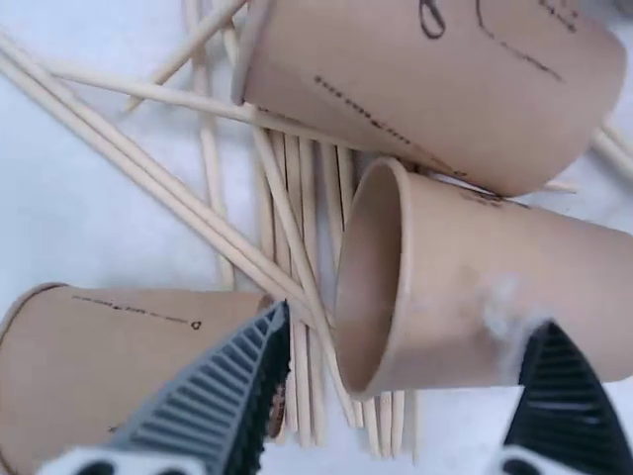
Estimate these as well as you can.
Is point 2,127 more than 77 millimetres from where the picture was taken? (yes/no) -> yes
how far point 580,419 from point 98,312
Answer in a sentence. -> The distance from point 580,419 to point 98,312 is 145 millimetres.
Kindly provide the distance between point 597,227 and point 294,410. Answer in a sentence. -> A string stretched from point 597,227 to point 294,410 would measure 147 millimetres.
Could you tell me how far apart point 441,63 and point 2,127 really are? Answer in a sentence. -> As the crow flies, point 441,63 to point 2,127 is 182 millimetres.
